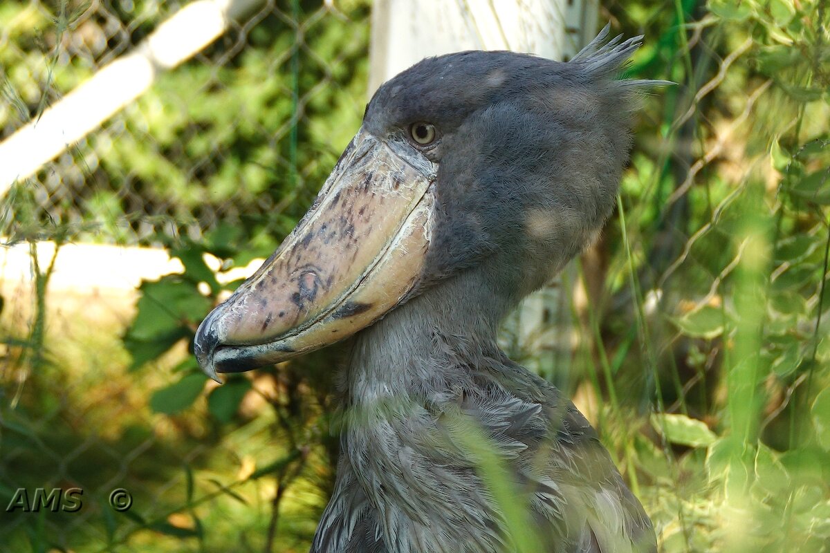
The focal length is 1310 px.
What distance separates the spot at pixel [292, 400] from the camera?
I'd say 41.1 inches.

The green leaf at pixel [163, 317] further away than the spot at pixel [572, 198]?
yes

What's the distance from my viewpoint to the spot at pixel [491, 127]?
The camera is 29.1 inches from the spot at pixel [491, 127].

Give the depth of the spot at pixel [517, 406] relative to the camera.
It's 28.3 inches away.

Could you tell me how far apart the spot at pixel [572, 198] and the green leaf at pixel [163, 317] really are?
About 14.9 inches.

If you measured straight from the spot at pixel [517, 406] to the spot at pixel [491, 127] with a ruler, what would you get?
Estimated: 6.2 inches.

